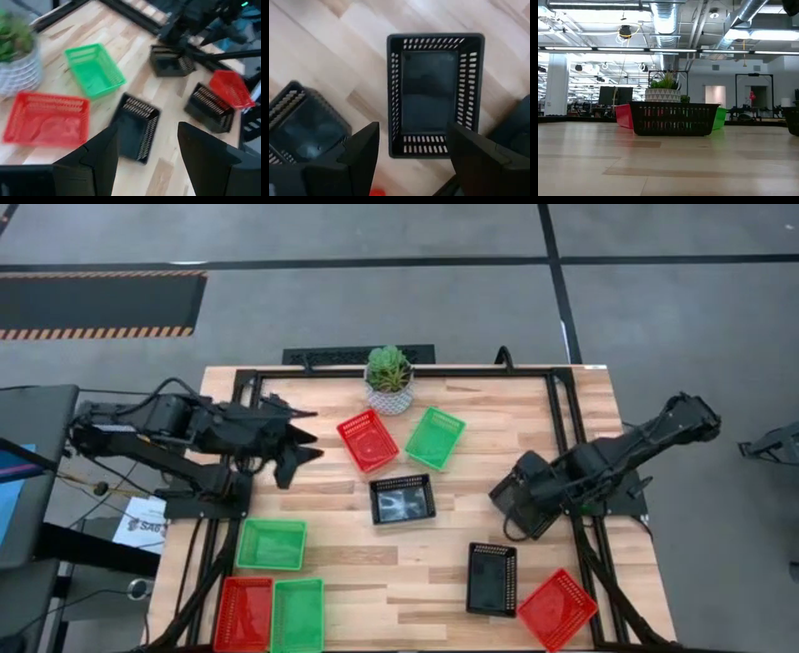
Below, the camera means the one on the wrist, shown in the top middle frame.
Prompt: Let's figure out how wide the black basket at [433, 95] is. Give it in cm. Number only.
Response: 11.8

Prompt: Give an estimate of the overall length of the black basket at [433, 95]. Give it in cm. Number only.
Response: 16.5

